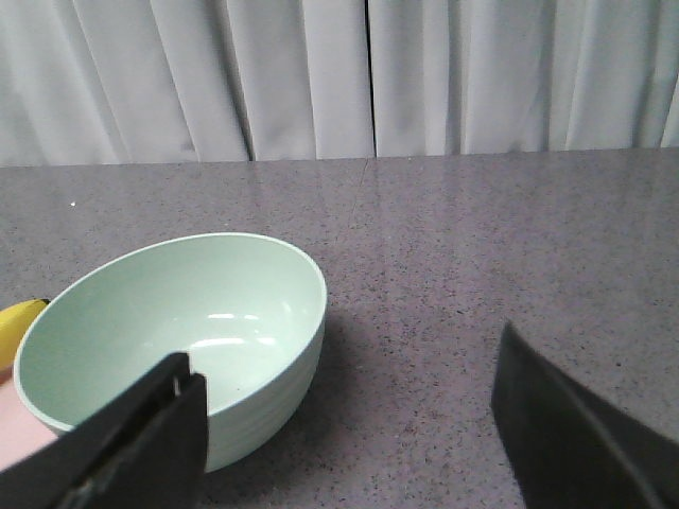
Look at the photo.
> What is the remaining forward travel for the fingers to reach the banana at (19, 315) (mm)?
299
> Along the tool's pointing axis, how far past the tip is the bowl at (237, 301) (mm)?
299
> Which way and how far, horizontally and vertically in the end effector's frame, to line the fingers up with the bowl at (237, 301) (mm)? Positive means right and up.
-89, -132
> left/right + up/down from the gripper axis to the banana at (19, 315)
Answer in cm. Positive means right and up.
-27.5, -14.5
